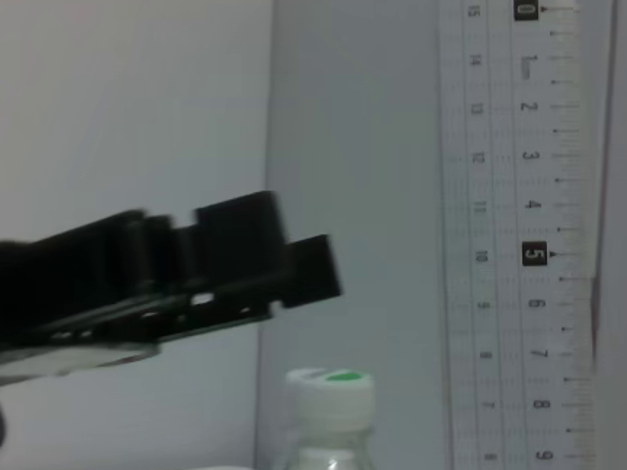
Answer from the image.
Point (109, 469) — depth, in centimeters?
78.0
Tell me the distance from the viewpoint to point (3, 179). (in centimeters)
71.1
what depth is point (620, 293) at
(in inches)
19.5
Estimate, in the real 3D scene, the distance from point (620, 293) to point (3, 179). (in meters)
0.478
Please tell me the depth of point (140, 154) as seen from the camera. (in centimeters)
77.3
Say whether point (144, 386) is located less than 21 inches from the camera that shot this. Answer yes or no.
no
